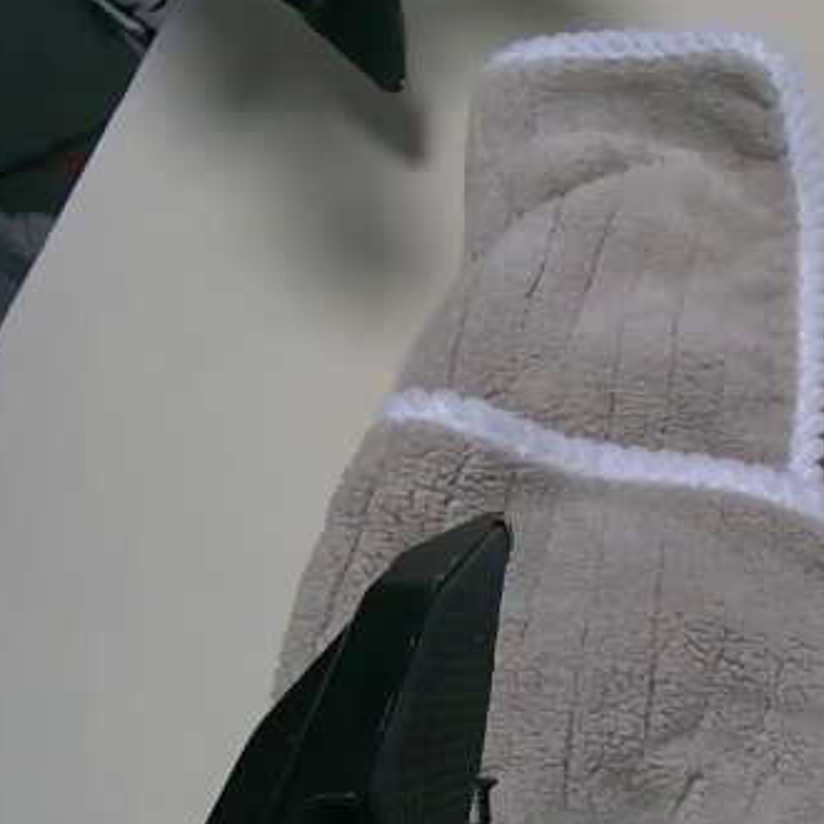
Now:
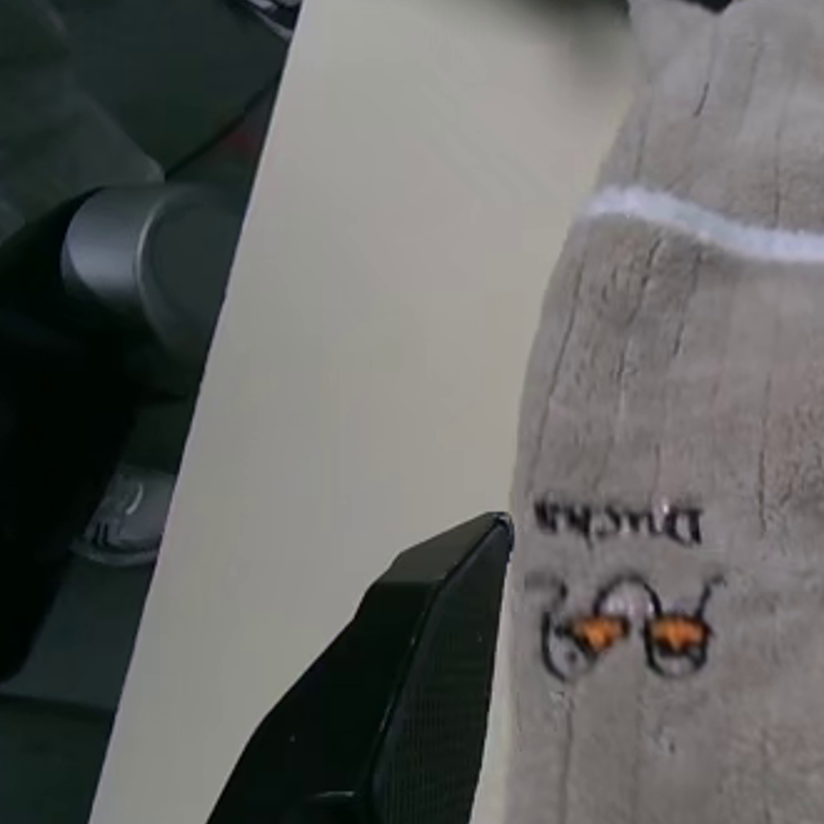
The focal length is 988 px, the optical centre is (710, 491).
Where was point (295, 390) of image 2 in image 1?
[34, 540]
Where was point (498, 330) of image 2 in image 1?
[288, 495]
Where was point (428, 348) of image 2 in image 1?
[203, 507]
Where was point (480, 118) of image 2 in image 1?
[302, 250]
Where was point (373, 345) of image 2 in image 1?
[138, 496]
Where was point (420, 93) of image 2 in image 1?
[237, 212]
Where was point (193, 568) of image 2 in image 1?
out of view
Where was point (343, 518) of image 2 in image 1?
[68, 703]
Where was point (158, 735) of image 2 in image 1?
out of view
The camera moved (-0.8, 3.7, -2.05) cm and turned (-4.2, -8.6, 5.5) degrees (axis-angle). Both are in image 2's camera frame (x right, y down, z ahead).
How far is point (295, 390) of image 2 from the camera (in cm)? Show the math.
In image 1: (34, 540)
Lens distortion: too large to triangulate
Depth by eye ≈ 28.6 cm
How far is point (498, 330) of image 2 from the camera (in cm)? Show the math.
In image 1: (288, 495)
Lens distortion: small
Without the rotation = (288, 495) rotated by (4.2, 8.6, -5.5) degrees = (452, 456)
Parallax in y = 456 − 330 = 126 px
Pixels from centre = 456 − 491 = -35 px
Depth = (focal length × move down − pixels from centre × move ahead) / parallax = (988 × 3.7 − (-35) × (-2.05)) / 126 = (3655.6 − 71.75) / 126 = 3583.85 / 126 = 28.4 cm
